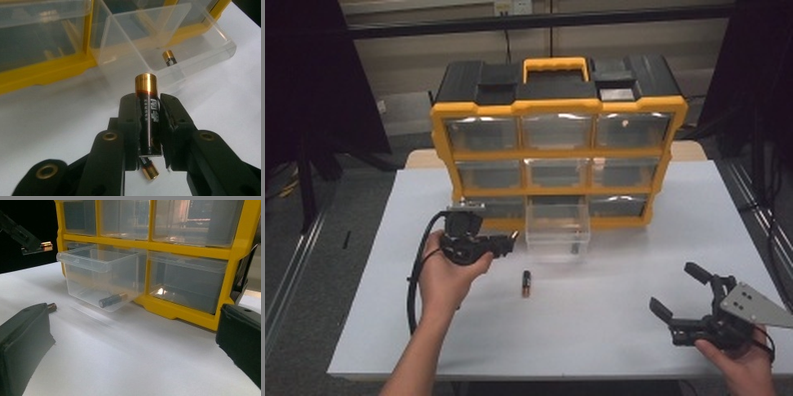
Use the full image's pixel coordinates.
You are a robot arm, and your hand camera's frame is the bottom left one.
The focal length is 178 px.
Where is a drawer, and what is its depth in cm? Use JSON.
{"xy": [101, 275], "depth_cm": 25.4}
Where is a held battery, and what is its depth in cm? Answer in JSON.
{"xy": [44, 246], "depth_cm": 29.8}
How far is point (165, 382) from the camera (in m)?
0.182
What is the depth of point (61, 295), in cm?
38.9
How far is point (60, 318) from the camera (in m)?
0.299
